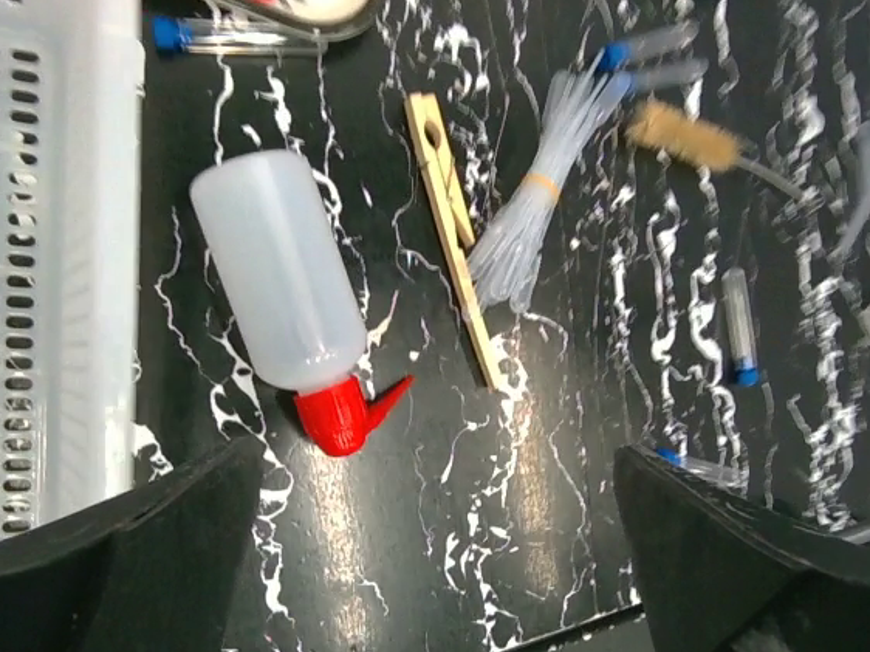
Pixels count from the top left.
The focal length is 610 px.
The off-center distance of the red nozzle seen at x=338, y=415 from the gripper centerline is 53 mm left.
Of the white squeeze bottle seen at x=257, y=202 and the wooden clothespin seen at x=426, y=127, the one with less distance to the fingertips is the white squeeze bottle.
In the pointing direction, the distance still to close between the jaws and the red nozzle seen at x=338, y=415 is 97 mm.
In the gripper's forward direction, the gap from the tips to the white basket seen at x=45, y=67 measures 208 mm.
